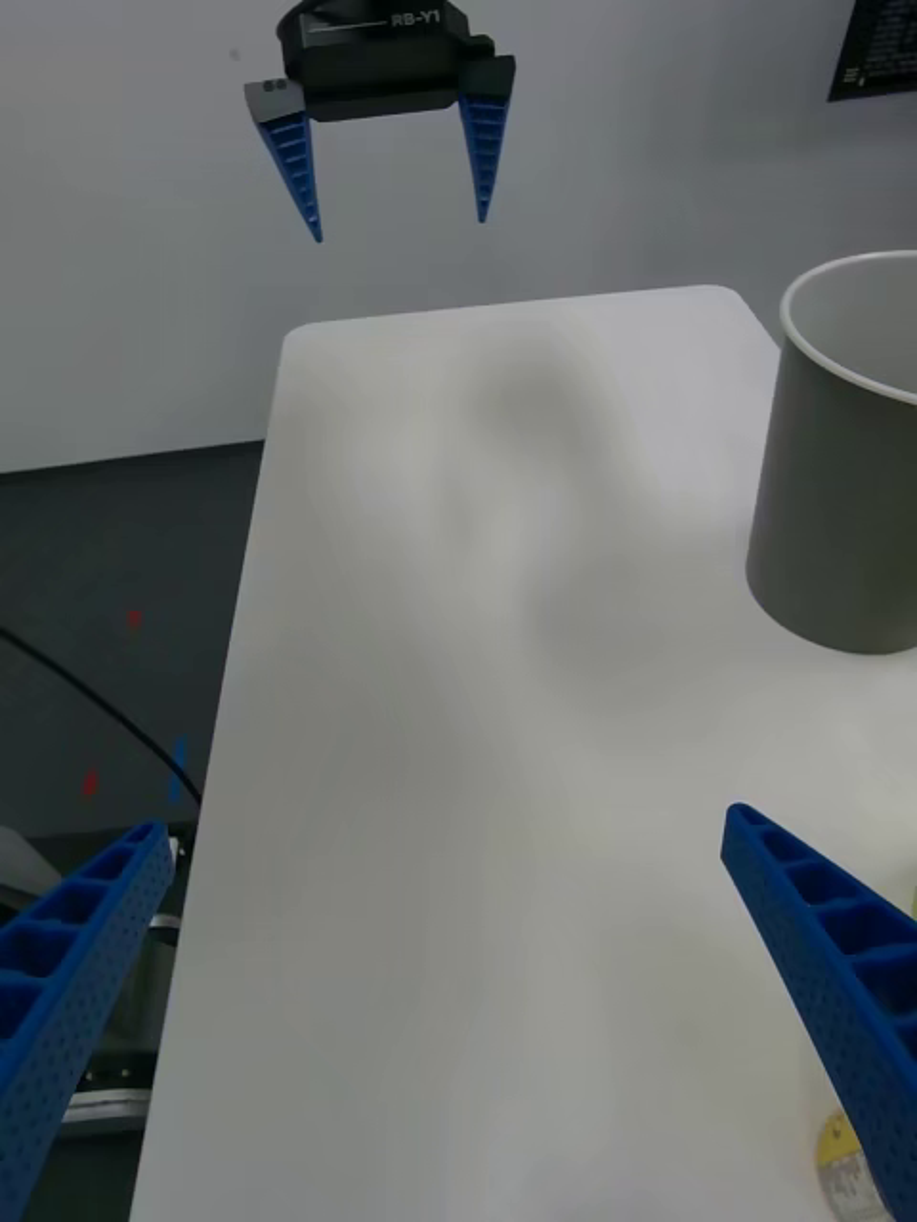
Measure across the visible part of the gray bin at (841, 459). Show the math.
Actual size ≈ 27.9 cm
Opposite edges: (831, 262), (831, 648)
Apparent size = 648 - 262 = 386 px
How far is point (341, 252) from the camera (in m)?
1.74
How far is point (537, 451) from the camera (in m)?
0.78
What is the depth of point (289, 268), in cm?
175.7
